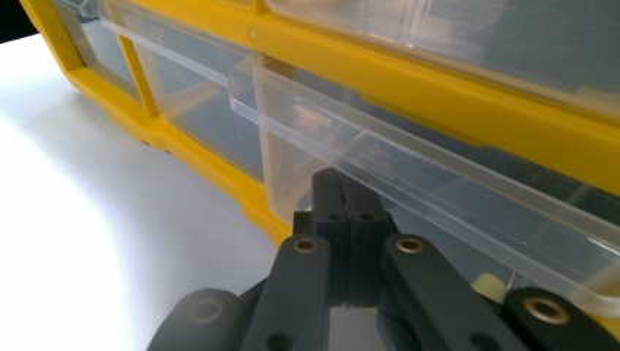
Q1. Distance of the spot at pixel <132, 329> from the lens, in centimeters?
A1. About 14.7 cm

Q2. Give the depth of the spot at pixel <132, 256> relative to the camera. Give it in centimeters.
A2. About 17.4 cm

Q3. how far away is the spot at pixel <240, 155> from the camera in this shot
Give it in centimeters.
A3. About 17.8 cm

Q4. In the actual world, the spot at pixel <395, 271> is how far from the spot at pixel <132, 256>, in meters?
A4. About 0.162 m

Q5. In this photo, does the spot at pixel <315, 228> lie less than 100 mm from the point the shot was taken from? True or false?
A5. True

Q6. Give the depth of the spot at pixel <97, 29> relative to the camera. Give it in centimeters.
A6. About 22.1 cm

